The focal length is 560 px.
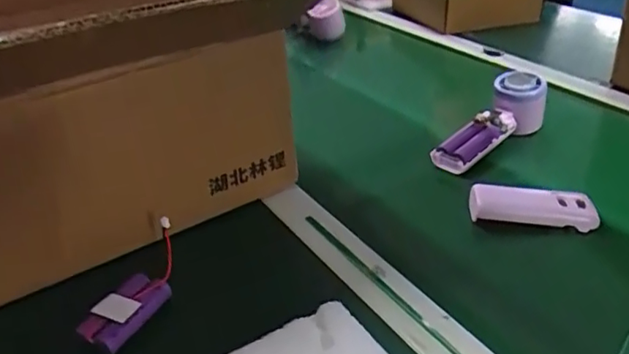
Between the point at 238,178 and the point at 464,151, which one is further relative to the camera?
the point at 464,151

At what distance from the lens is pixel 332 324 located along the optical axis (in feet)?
1.28

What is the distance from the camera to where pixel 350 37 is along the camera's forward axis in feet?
3.61

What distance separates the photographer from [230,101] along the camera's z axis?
51.1cm

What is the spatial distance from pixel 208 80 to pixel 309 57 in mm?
638

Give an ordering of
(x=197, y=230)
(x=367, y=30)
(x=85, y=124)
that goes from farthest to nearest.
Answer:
(x=367, y=30) → (x=197, y=230) → (x=85, y=124)

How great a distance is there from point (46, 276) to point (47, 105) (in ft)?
0.46

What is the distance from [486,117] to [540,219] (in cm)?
16.7

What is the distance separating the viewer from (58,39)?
301 mm

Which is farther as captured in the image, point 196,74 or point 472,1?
point 472,1

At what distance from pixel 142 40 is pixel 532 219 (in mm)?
348

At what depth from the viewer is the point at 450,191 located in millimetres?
572

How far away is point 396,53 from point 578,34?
55.9cm

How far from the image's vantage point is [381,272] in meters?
0.45

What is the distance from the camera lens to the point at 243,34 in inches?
17.06

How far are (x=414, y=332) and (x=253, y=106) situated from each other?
0.26 m

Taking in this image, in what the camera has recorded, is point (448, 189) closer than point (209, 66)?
No

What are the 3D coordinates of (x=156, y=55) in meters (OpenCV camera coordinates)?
(-0.114, -0.088, 0.407)

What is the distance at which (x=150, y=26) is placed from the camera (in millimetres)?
345

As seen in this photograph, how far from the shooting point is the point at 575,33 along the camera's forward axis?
1388 mm

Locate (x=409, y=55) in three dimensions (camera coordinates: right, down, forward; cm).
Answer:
(19.4, -24.7, 114.0)

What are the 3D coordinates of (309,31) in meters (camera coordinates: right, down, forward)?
(-0.009, -0.277, 1.073)

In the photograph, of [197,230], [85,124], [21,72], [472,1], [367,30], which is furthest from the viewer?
[367,30]
